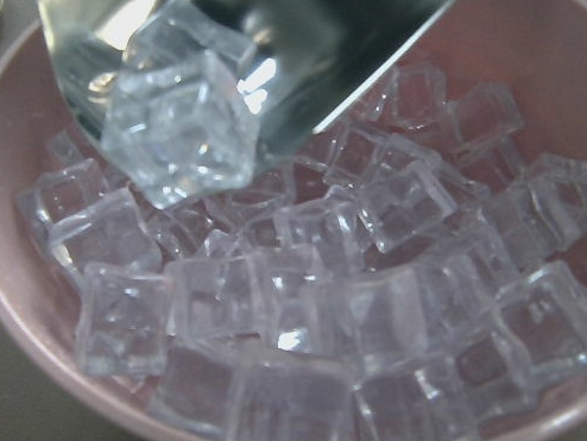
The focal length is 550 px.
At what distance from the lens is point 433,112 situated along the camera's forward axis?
0.22 m

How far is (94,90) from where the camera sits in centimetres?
15.8

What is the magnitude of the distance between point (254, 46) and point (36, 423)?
0.515 ft

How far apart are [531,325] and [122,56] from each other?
0.14m

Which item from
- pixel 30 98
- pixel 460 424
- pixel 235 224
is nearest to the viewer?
pixel 460 424

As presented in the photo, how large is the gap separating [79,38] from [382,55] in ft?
0.29

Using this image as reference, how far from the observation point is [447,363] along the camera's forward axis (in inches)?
5.82

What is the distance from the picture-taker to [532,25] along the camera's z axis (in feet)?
0.66

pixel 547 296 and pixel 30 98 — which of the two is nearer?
pixel 547 296

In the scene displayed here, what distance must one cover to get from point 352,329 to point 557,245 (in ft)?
0.24

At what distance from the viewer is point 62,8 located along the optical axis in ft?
0.51

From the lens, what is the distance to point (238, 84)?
0.16m

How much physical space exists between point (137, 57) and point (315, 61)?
5.2cm

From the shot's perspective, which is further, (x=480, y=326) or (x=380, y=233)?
(x=380, y=233)

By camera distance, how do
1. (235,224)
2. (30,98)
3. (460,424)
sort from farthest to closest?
(235,224) > (30,98) > (460,424)

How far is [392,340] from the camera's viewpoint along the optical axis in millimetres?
150

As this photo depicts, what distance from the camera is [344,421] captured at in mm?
137

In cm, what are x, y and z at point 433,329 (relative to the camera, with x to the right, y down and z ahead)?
(3.9, 3.0, 15.5)

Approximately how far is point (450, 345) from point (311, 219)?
0.07 meters

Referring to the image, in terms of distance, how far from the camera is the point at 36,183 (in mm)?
187

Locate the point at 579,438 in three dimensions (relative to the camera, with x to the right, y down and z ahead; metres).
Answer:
(0.105, 0.080, 0.205)

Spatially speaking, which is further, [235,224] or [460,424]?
[235,224]

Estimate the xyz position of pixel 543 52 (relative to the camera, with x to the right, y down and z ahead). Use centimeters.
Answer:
(9.2, -6.2, 20.2)
